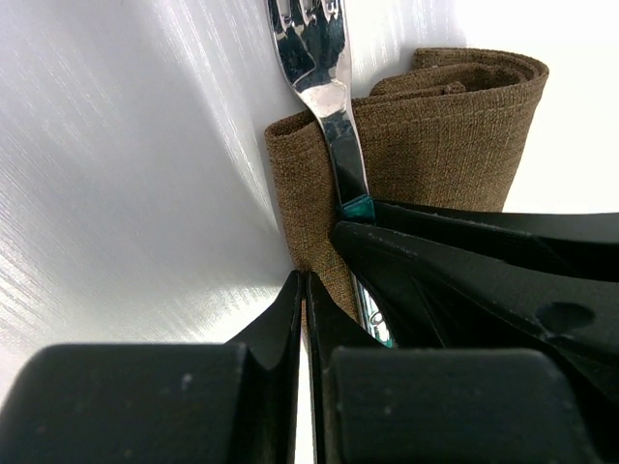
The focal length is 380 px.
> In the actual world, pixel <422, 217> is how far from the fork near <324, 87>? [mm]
49
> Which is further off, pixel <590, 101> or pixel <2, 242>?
pixel <590, 101>
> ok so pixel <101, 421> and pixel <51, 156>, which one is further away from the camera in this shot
pixel <51, 156>
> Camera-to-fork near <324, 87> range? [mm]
110
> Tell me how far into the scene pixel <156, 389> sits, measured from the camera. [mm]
32
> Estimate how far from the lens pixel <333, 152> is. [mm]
120
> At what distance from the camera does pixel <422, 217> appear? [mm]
119
